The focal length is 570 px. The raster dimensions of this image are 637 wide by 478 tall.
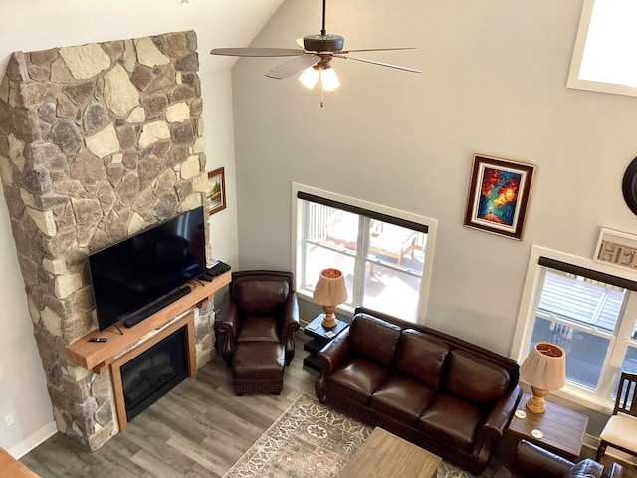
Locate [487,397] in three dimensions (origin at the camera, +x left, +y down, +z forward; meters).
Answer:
(-1.61, 1.51, 5.44)

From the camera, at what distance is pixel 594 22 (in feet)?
14.6

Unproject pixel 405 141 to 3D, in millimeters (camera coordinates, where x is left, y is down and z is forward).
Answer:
(-851, -948, 5574)

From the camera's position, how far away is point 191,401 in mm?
6078

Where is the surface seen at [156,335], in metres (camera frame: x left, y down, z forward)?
(1.64, 0.97, 5.79)

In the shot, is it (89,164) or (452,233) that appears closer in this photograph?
(89,164)

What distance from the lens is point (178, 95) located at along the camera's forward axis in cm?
539

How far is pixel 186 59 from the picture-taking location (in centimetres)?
533

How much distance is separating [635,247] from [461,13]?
8.01 ft

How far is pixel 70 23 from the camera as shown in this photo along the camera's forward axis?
4070 millimetres

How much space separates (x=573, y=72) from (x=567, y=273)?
177 centimetres

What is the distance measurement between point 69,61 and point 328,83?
214 cm

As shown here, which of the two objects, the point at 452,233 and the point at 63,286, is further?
the point at 452,233

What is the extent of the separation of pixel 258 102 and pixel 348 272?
7.31ft

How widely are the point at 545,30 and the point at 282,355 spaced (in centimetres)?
401

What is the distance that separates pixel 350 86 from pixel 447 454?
367 cm

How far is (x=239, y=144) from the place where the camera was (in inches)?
267

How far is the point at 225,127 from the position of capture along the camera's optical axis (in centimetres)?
664

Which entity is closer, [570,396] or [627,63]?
[627,63]

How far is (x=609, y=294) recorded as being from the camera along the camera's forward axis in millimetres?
5184

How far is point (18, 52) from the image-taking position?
13.0 feet
